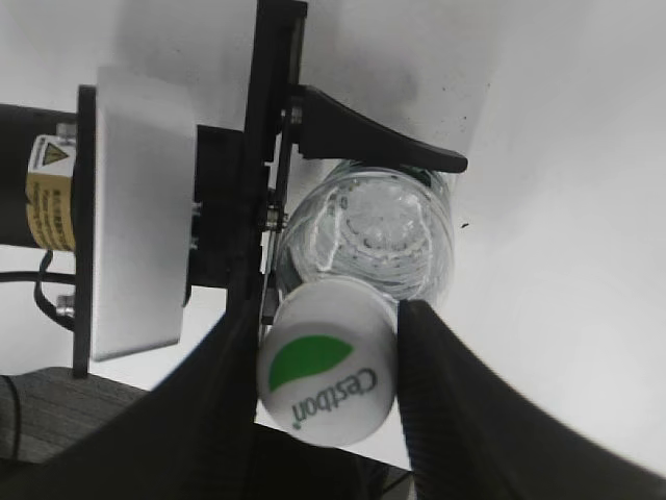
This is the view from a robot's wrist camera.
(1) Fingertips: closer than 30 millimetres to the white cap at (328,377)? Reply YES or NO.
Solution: YES
